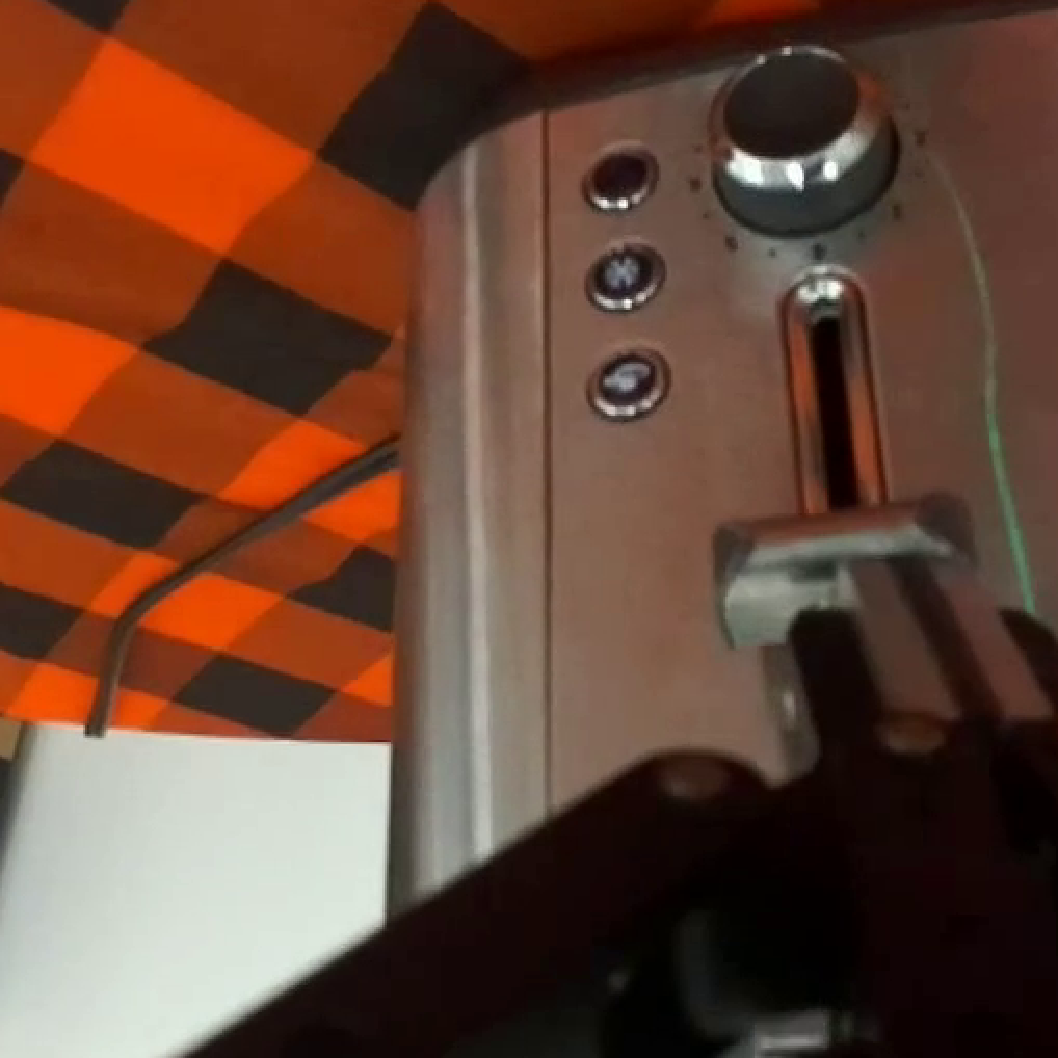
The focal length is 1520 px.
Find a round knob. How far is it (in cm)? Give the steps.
Location: (803, 140)
Edge pixels: (790, 49), (816, 232)
Apparent size = sqrt((816 - 790)^2 + (232 - 49)^2) = 185 px
Real size: about 2.7 cm
Distance from the camera = focal length * real size / apparent size = 1520 * 2.7 / 185 = 22.2 cm
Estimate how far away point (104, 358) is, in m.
0.331
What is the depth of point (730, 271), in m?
0.221
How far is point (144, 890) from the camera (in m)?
0.795
